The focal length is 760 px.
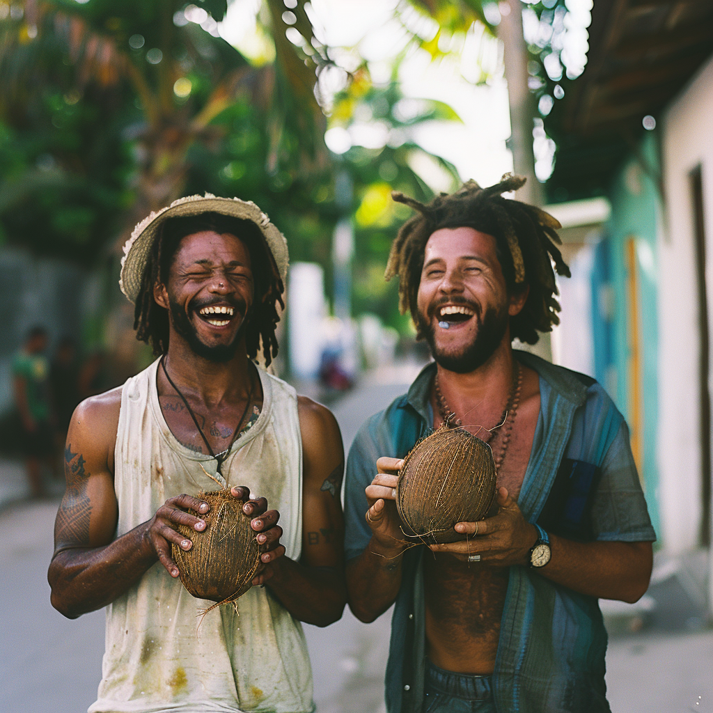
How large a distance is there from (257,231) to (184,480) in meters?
0.90

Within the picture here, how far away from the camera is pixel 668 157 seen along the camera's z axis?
595cm

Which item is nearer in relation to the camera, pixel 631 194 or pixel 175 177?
pixel 631 194

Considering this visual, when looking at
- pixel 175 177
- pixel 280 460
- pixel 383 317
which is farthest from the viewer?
pixel 383 317

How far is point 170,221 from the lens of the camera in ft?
8.63

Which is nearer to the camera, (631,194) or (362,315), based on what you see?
(631,194)

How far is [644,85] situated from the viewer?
17.6ft

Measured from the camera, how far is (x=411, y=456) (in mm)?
2236

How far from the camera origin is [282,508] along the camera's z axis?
2520 mm

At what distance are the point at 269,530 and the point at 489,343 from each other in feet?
3.10

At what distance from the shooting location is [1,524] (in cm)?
836

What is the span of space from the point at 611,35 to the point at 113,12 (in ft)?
21.6

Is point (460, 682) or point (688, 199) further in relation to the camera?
point (688, 199)

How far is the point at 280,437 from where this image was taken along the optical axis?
99.9 inches

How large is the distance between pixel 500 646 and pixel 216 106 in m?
8.18

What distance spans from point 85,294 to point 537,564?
498 inches

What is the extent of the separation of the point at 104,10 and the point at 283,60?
4797 millimetres

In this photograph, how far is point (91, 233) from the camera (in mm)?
13078

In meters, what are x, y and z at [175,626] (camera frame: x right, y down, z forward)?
(-0.57, 0.85, 2.39)

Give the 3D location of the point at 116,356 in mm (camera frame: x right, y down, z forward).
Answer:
(-3329, 5, 10539)

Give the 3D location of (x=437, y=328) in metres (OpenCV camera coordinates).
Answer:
(0.27, -0.09, 2.53)

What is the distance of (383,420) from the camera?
2.63m

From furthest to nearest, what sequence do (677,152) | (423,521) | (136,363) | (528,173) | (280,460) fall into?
1. (136,363)
2. (677,152)
3. (528,173)
4. (280,460)
5. (423,521)
